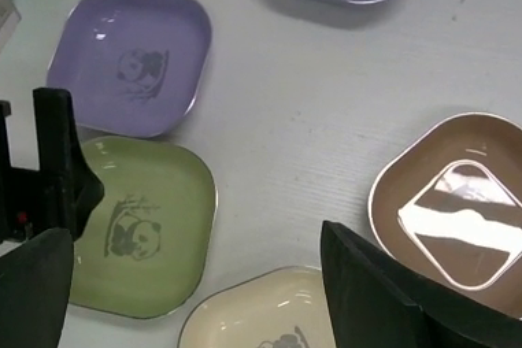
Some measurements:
which object is farther from the fingertips, the lavender plate near (128, 60) or the pale green plate near (140, 251)? just the name please.
=> the lavender plate
In which horizontal direction in the image should the gripper be moved to line up with the tan-pink plate near (478, 210)?
=> right
Looking at the frame, which way is the tan-pink plate near (478, 210) from the lavender plate near (128, 60), up or down?
=> down
